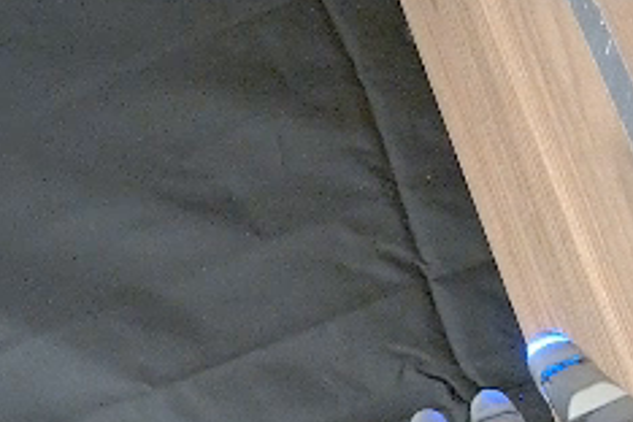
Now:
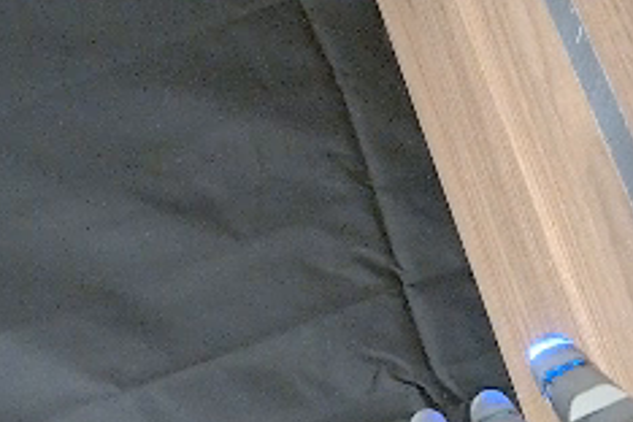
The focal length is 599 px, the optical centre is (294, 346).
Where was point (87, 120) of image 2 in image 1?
[112, 122]
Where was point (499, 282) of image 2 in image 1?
[525, 279]
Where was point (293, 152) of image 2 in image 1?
[316, 149]
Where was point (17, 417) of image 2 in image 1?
[52, 416]
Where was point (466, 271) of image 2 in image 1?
[491, 266]
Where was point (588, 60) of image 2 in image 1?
[618, 71]
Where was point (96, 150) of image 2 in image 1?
[121, 151]
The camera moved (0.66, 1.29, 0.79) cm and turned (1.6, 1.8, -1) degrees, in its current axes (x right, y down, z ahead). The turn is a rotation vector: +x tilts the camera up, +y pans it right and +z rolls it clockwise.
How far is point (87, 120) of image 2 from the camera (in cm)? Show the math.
In image 1: (112, 122)
Lens distortion: small, but non-square pixels can throw off triangulation
Depth by eye: about 60.5 cm
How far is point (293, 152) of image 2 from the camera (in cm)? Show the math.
In image 1: (316, 149)
Lens distortion: small, but non-square pixels can throw off triangulation
Depth by eye: about 57.0 cm
